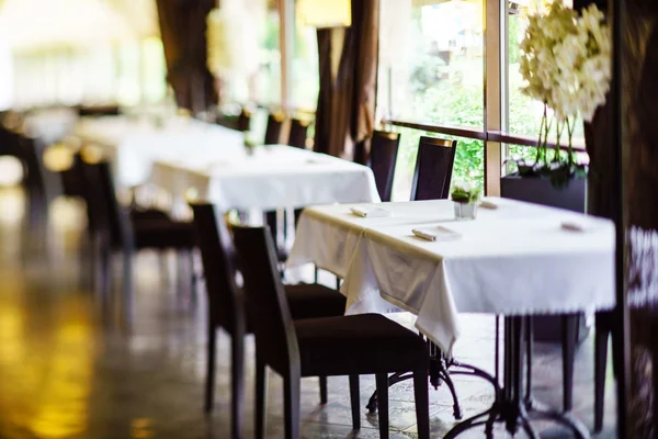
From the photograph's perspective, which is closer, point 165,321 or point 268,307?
point 268,307

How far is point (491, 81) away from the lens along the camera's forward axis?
4.25 m

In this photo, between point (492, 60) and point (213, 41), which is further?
point (213, 41)

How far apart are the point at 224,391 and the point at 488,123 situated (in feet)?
5.75

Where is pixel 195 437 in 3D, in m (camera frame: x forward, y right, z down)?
(4.17, -0.54, 0.89)

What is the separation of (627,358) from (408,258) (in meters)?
1.70

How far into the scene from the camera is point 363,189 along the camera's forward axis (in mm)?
5379

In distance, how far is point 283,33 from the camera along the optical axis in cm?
956

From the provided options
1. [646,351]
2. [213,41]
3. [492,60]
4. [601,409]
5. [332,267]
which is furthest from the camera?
[213,41]

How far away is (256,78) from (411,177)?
6312 millimetres

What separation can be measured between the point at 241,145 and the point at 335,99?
4.66 feet

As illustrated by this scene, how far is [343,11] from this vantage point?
6.01 m

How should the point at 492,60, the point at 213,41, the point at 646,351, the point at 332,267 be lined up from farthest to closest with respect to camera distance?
the point at 213,41, the point at 492,60, the point at 332,267, the point at 646,351

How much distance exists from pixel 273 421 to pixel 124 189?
231 inches

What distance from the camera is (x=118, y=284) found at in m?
7.34

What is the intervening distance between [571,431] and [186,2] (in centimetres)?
936

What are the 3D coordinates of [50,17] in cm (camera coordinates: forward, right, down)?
(1507, -410, -299)

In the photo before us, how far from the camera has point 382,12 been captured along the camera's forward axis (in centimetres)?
550

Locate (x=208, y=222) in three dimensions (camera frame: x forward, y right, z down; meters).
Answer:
(4.04, -0.48, 0.01)

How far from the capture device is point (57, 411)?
15.0ft

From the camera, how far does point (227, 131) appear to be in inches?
348

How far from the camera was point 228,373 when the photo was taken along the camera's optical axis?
5.02 m

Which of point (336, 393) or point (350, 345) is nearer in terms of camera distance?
point (350, 345)
